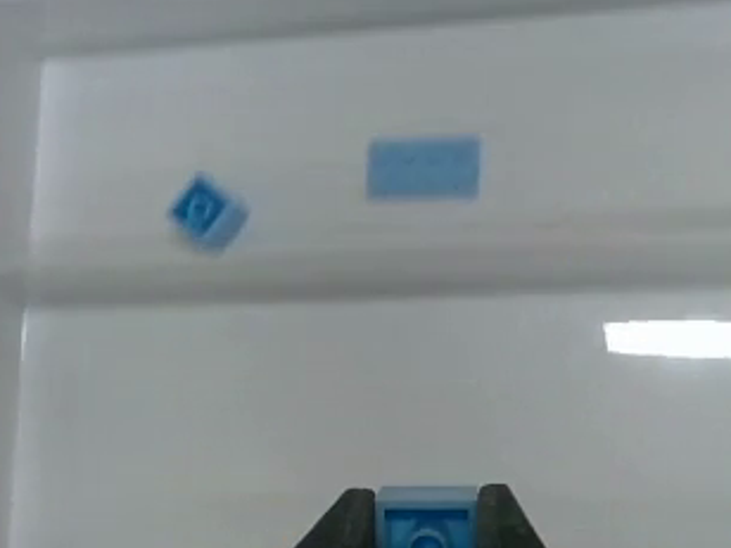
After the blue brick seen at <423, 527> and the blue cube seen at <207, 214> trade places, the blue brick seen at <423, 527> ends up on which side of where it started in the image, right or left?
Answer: left
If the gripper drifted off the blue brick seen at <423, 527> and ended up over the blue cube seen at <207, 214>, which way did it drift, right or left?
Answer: left
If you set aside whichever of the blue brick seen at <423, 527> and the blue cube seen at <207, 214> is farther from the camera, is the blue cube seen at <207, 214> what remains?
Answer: no
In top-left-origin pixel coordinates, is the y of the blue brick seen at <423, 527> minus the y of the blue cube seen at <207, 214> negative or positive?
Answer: positive
